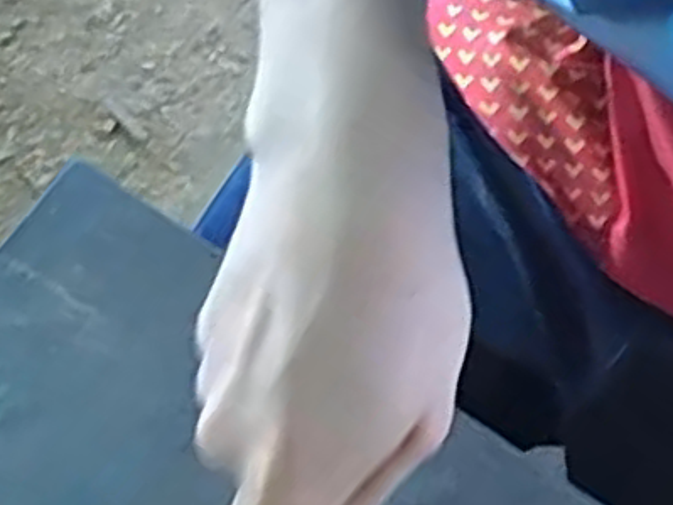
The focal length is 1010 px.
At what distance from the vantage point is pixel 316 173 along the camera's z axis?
27.3 centimetres

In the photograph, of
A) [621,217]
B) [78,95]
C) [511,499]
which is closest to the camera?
[511,499]

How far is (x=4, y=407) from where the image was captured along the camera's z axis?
38.8 centimetres

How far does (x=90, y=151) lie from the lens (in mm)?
1249

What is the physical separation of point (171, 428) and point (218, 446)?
0.320ft

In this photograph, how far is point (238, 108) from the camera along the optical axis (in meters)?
1.26

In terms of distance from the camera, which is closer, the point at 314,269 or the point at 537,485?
the point at 314,269

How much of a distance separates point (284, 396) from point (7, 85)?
3.679 feet

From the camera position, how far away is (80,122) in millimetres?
1266

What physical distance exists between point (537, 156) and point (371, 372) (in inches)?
6.72

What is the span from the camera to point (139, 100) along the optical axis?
1265mm

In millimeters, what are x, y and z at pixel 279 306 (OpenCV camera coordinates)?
(-15, 14, 278)

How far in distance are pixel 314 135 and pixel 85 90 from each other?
1067 mm

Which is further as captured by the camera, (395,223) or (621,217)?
(621,217)

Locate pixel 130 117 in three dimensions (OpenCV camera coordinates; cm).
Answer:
(-25.1, -16.7, 125.9)

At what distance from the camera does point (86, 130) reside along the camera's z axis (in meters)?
1.26

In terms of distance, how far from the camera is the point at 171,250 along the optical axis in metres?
0.41

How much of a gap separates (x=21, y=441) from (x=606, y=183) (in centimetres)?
25.0

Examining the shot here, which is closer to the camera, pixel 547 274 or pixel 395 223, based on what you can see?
pixel 395 223

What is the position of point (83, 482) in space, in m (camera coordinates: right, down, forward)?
(-0.091, 0.082, 0.378)

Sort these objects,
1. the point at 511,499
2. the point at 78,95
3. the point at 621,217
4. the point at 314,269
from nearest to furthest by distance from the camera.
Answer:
the point at 314,269 < the point at 511,499 < the point at 621,217 < the point at 78,95

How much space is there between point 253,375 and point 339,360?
0.03 m

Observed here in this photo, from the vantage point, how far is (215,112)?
4.110 feet
